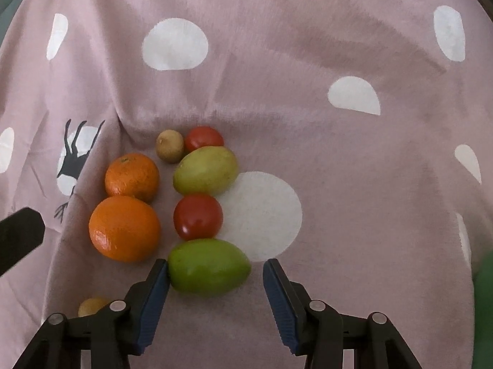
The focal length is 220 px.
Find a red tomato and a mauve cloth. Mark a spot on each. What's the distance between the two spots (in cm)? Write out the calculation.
Red tomato: pixel (198, 216), depth ~ 12.6 cm
Mauve cloth: pixel (290, 79), depth ~ 18.3 cm
Gap across the image ~ 15.4 cm
Depth gap = 18.3 - 12.6 = 5.7 cm
Total distance = sqrt(gap across the image**2 + depth gap**2) = sqrt(15.4**2 + 5.7**2) = 16.4 cm
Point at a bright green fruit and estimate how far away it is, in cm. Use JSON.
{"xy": [209, 267], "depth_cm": 10.7}
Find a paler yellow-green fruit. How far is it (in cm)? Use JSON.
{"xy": [206, 170], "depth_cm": 13.5}
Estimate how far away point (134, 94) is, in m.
0.165
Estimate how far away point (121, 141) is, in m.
0.168
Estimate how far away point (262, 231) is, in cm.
14.0
